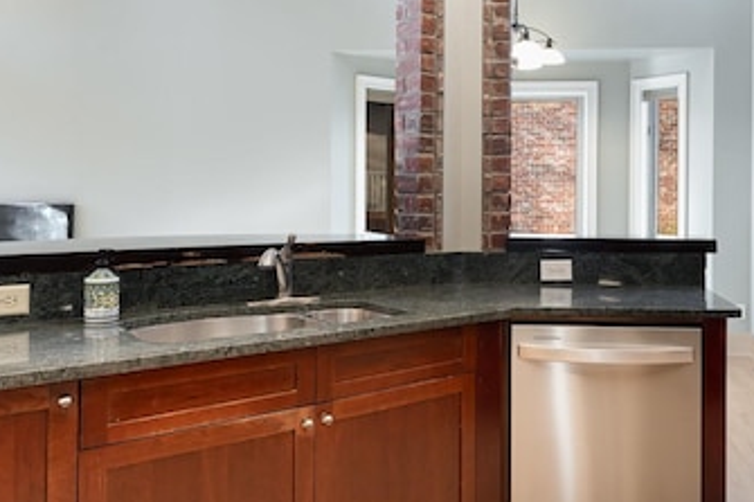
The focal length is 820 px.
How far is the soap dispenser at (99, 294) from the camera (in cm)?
215.8
